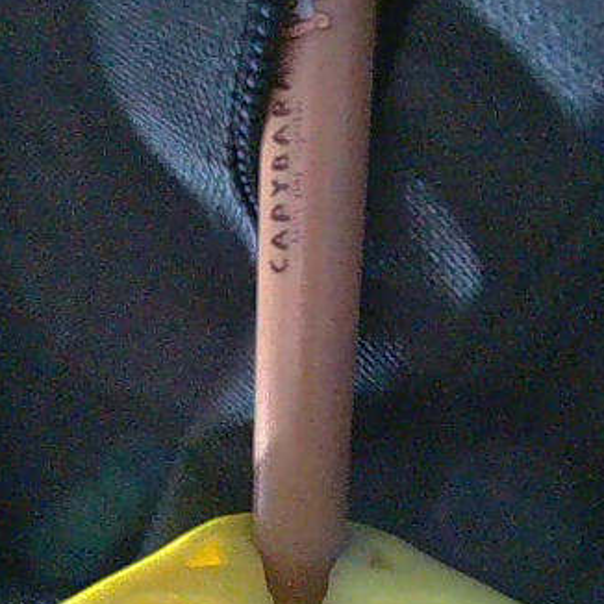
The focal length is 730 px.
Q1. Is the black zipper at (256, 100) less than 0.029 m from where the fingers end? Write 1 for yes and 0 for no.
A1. 0

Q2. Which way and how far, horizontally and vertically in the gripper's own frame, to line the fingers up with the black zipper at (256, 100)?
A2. left by 0.005 m and up by 0.057 m

